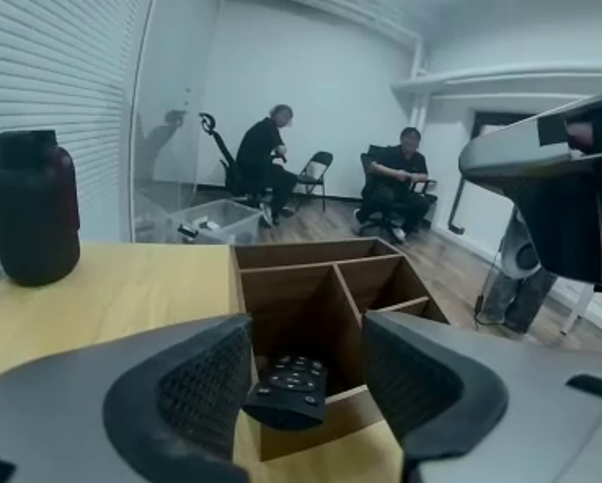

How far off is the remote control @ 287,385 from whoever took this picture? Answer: It's 0.15 m away.
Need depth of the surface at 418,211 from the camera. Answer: 2.68 m.
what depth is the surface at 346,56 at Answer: Roughly 2.61 m from the viewpoint.
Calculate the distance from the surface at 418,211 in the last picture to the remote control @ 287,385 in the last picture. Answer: Approximately 2.91 m.
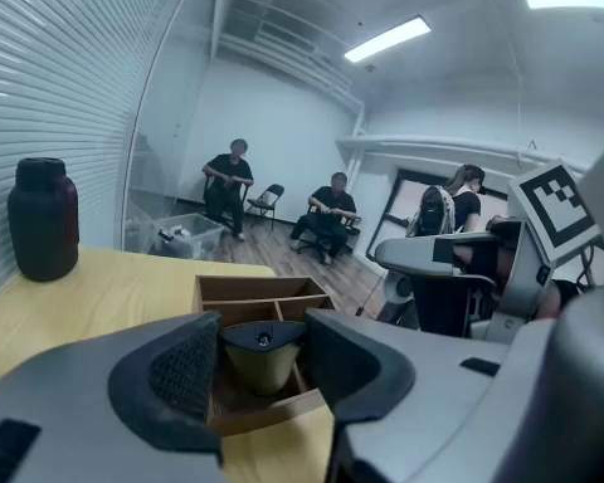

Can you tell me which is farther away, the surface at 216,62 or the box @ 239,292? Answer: It's the surface at 216,62.
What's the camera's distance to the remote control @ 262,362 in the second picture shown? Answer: 0.10 m, roughly.
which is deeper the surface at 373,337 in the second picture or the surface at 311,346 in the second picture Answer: The farther one is the surface at 311,346 in the second picture.
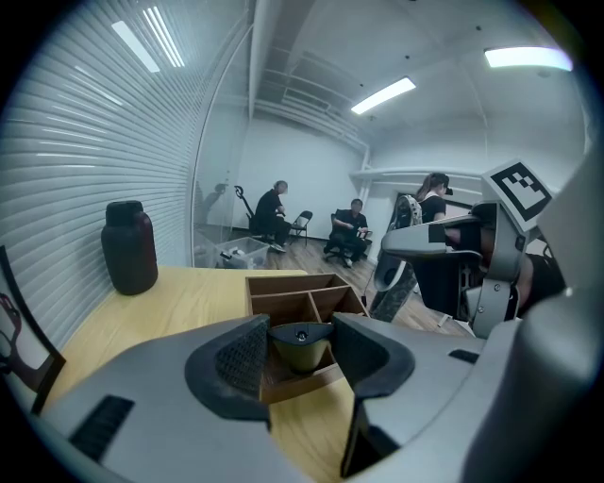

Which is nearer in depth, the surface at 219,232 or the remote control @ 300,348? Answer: It's the remote control @ 300,348.
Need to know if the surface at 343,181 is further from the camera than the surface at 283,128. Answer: yes
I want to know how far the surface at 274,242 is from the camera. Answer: 2.49 m from the camera.
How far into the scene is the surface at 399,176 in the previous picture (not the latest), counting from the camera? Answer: The depth is 3.12 m.
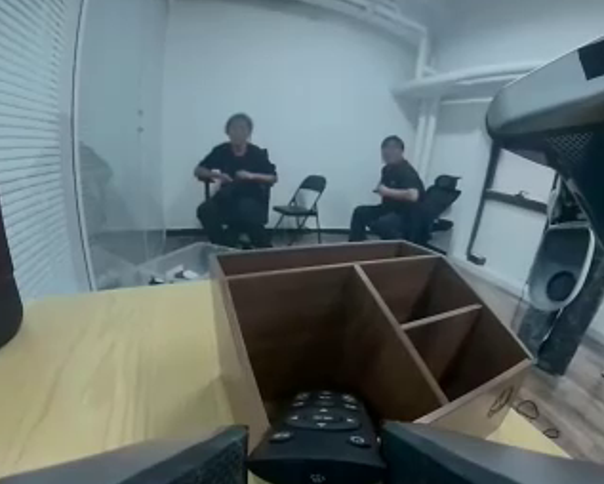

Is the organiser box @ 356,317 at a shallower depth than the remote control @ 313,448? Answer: no
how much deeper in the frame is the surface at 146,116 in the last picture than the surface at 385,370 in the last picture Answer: About 1.61 m.
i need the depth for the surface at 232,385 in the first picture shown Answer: Its depth is about 0.10 m.
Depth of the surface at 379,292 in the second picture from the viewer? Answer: It's about 2.54 m away.
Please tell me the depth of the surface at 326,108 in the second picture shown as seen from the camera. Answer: Roughly 2.97 m from the viewpoint.
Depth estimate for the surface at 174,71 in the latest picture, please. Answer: The depth is 2.45 m.
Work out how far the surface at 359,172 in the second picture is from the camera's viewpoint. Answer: Maybe 3.57 m.
